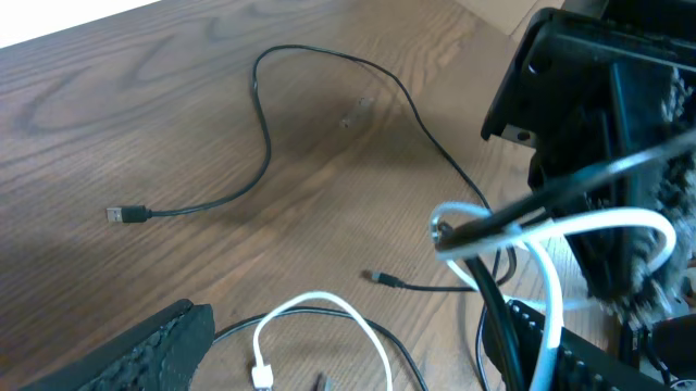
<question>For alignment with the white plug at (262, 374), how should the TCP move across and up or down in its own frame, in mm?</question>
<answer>left: 70 millimetres and down: 179 millimetres</answer>
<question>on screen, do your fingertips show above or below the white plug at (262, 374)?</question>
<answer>above</answer>
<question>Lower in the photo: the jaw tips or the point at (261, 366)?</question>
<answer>the point at (261, 366)</answer>
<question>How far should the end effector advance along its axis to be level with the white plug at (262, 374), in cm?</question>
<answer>11.8 centimetres</answer>
